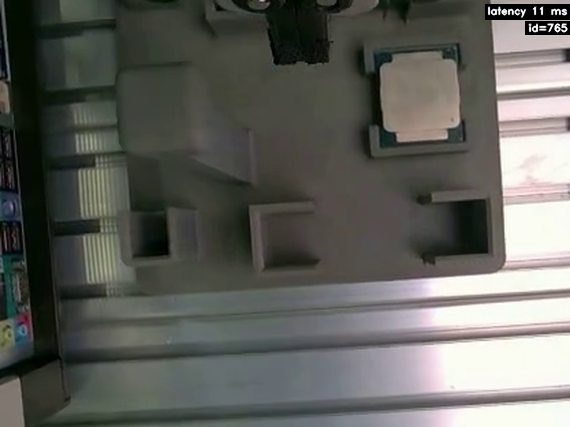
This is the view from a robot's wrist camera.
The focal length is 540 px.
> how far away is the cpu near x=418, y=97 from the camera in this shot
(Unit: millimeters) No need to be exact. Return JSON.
{"result_mm": 296}
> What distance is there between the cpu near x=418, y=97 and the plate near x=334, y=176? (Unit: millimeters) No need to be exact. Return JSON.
{"result_mm": 65}
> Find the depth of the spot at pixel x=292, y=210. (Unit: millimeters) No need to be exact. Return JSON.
{"result_mm": 288}
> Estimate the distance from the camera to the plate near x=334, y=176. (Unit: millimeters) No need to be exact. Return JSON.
{"result_mm": 316}
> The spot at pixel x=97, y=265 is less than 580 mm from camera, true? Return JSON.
{"result": true}
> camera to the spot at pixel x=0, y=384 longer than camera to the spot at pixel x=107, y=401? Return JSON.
{"result": false}
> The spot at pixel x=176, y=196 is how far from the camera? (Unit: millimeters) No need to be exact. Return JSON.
{"result_mm": 327}
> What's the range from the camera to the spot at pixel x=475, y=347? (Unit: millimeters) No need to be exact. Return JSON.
{"result_mm": 308}
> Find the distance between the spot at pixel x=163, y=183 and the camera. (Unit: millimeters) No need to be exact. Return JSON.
{"result_mm": 329}
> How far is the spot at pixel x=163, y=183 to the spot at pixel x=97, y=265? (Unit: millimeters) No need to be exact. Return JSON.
{"result_mm": 65}
